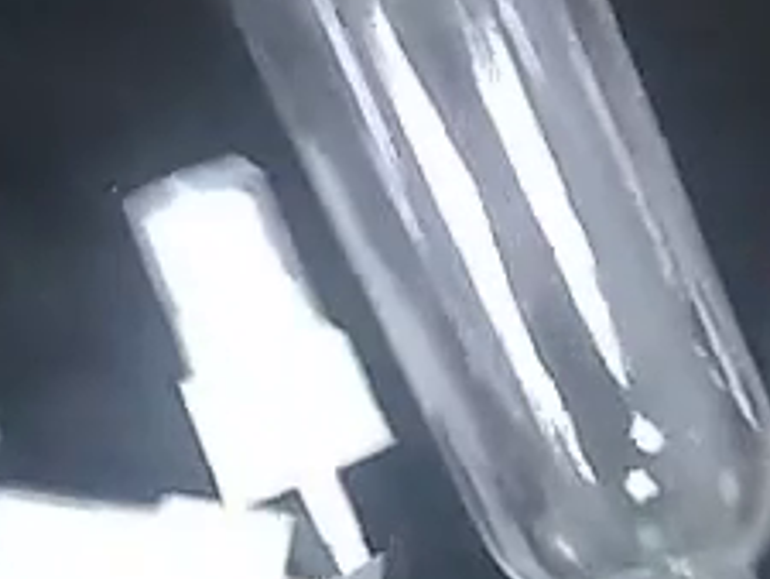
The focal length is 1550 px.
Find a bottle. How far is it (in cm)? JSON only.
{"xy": [429, 25], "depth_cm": 17.8}
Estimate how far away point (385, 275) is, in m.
0.196
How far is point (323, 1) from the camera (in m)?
0.180
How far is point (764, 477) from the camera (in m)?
0.197
